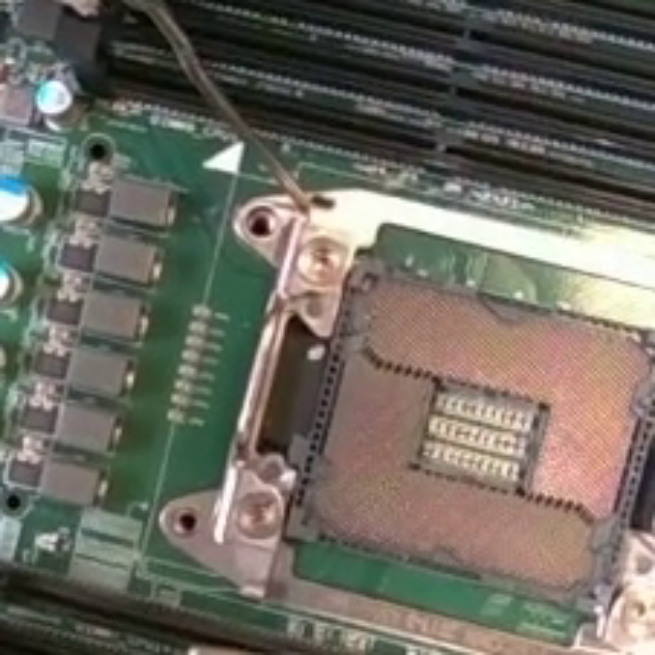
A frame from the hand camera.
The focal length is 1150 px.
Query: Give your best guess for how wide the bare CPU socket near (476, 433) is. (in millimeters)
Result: 57
